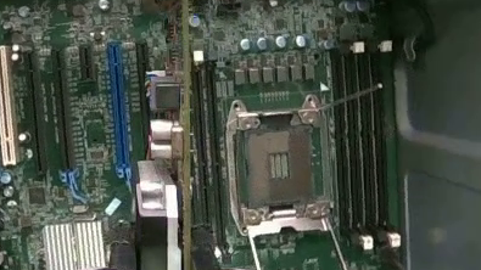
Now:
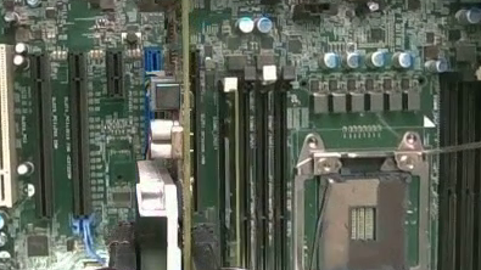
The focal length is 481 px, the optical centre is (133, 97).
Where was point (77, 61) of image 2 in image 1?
[58, 55]
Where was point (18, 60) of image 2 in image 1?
[15, 57]
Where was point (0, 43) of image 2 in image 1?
[1, 45]
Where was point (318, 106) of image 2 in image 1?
[239, 79]
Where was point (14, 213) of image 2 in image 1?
[18, 171]
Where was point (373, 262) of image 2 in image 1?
[288, 194]
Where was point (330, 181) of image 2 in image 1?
[252, 135]
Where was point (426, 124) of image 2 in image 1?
[322, 88]
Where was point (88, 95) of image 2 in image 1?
[68, 80]
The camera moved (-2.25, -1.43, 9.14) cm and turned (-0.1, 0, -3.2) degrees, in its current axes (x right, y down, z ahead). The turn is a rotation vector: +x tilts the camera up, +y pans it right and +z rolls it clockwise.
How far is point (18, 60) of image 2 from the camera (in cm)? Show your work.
In image 1: (15, 57)
Lens distortion: small
With the camera's turn undone = (15, 57) rotated by (0.1, 0, 3.2) degrees = (17, 50)
Shift in y = 50 - 60 = -10 px
Pixels from centre = 50 - 97 = -47 px
Depth = (focal length × move down - pixels from centre × move ahead) / shift = (481 × (-1.43) - (-47) × 9.14) / (-10) = (-687.83 - (-429.58)) / (-10) = -258.25 / (-10) = 25.8 cm
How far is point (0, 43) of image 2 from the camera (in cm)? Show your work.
In image 1: (1, 45)
Lens distortion: small
With the camera's turn undone = (1, 45) rotated by (0.1, 0, 3.2) degrees = (4, 37)
Shift in y = 37 - 43 = -6 px, too small to triangulate
Depth ≈ 26.0 cm
